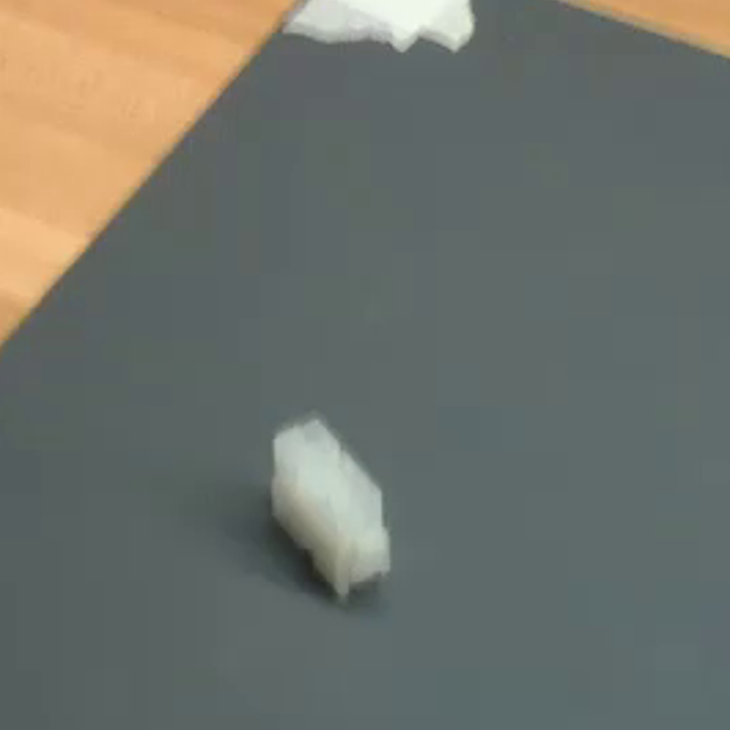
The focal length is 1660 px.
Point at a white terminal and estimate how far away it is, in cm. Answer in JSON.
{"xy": [322, 492], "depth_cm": 31.4}
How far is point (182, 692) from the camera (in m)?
0.307
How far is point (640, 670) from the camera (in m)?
0.322
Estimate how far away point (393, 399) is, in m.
0.355
